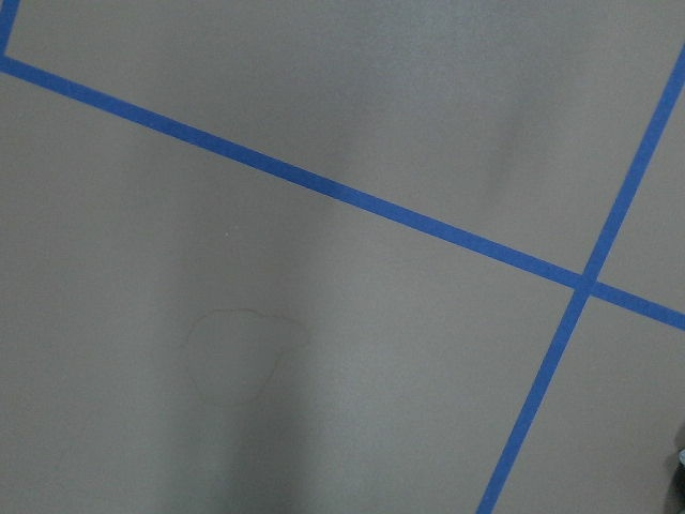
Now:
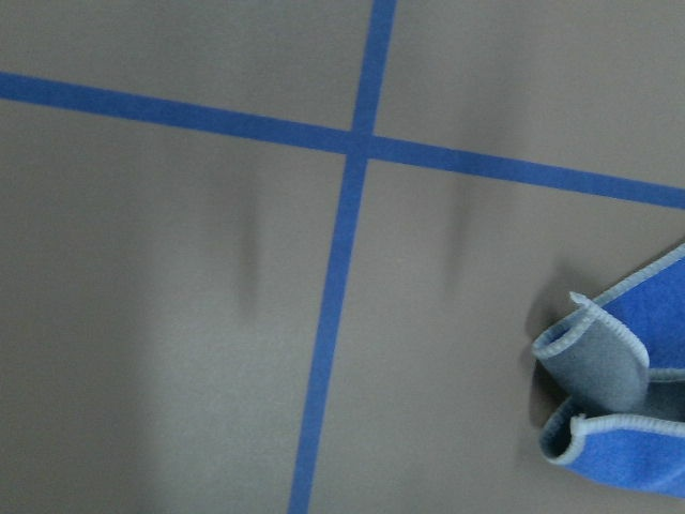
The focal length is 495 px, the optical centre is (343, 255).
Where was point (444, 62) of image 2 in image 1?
[657, 242]
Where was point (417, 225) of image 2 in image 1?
[612, 346]
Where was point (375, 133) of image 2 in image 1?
[598, 280]
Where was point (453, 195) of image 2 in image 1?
[642, 331]
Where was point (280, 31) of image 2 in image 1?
[552, 204]
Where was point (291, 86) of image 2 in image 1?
[550, 238]
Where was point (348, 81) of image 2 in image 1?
[588, 242]
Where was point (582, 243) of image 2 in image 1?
out of view
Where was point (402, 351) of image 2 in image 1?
[579, 433]
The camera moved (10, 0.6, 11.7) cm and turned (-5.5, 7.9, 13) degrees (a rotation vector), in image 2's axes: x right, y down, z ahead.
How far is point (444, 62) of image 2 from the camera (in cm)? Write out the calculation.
Same point in image 1: (657, 242)
Lens distortion: small
With the camera's turn undone = (657, 242) rotated by (5.5, -7.9, -13) degrees = (557, 138)
Disparity in x = 557 - 444 = 113 px
Pixels from centre = 557 - 343 = 214 px
Depth = (focal length * move right - pixels from centre * move ahead) / disparity = (495 * 10 - 214 * 11.7) / 113 = (4950 - 2503.8) / 113 = 2446.2 / 113 = 21.6 cm
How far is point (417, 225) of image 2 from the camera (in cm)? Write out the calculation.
Same point in image 1: (612, 346)
Lens distortion: small
With the camera's turn undone = (612, 346) rotated by (5.5, -7.9, -13) degrees = (535, 243)
Disparity in x = 535 - 417 = 118 px
Pixels from centre = 535 - 343 = 192 px
Depth = (focal length * move right - pixels from centre * move ahead) / disparity = (495 * 10 - 192 * 11.7) / 118 = (4950 - 2246.4) / 118 = 2703.6 / 118 = 22.9 cm
